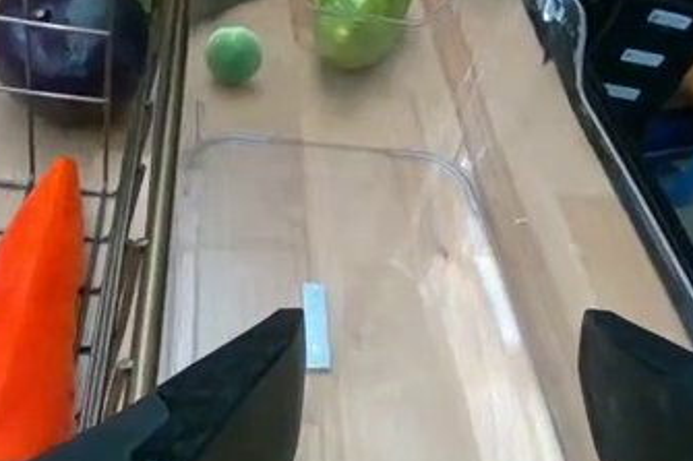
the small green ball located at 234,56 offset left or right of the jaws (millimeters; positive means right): -84
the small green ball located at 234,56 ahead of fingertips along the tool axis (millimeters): 257
